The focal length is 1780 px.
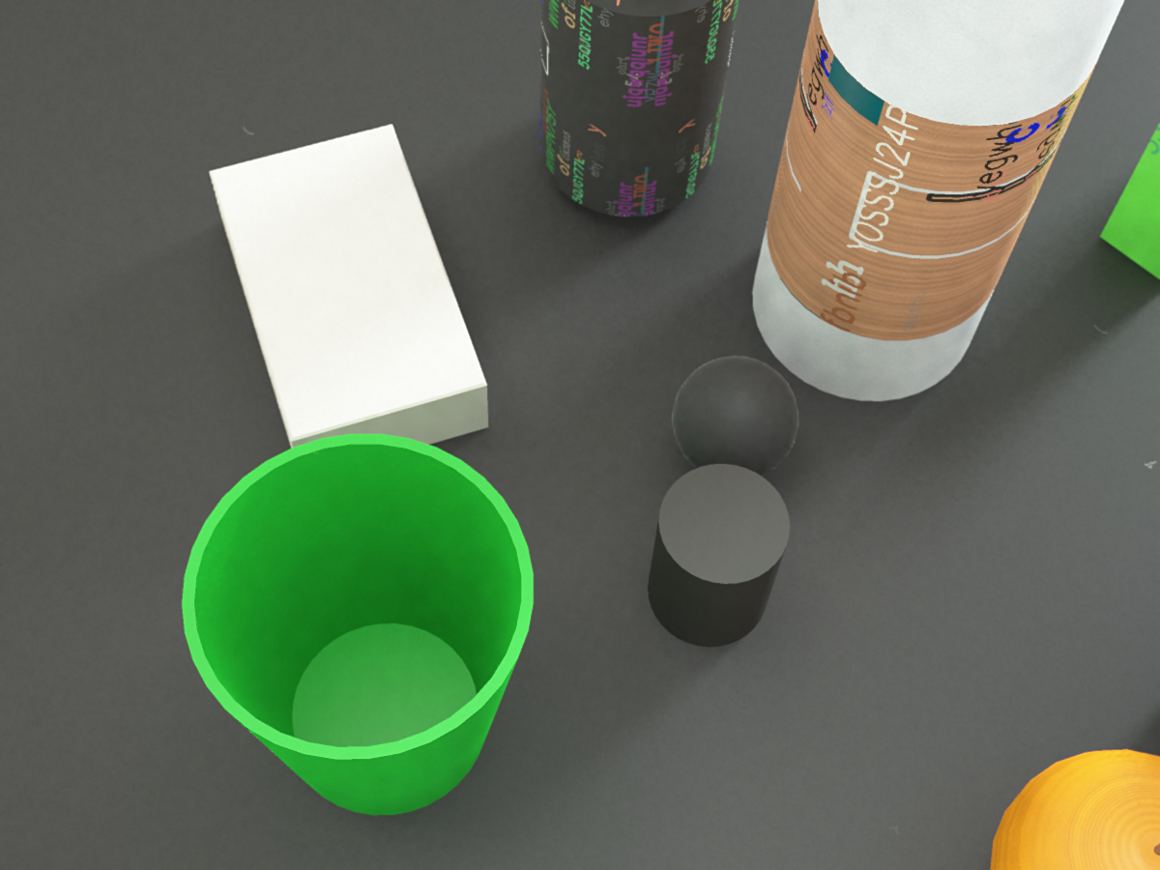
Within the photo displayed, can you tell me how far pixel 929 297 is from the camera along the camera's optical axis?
0.531 m

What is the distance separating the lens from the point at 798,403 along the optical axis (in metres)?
0.587

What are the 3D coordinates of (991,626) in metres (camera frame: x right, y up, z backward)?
(0.128, -0.060, -0.554)

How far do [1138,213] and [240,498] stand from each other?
0.322 meters

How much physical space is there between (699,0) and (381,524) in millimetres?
179

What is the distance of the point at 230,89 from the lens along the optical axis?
639 millimetres

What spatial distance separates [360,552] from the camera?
1.667 feet

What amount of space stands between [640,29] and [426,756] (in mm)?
222

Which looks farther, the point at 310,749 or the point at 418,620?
the point at 418,620

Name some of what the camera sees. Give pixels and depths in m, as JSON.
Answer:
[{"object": "cup", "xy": [362, 615], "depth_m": 0.538}, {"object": "cylinder", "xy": [716, 554], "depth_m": 0.506}]

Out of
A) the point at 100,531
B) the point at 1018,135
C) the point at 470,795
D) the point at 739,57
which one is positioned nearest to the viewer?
the point at 1018,135

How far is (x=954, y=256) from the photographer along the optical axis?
1.679ft

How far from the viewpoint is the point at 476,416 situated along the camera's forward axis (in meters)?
0.570

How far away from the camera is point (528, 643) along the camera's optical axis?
0.547m

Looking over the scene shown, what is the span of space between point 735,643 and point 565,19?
7.75 inches

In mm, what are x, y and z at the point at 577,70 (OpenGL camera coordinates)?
(-1, 113, -552)

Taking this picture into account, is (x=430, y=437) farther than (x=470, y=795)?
Yes

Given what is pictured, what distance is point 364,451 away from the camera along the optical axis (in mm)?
467
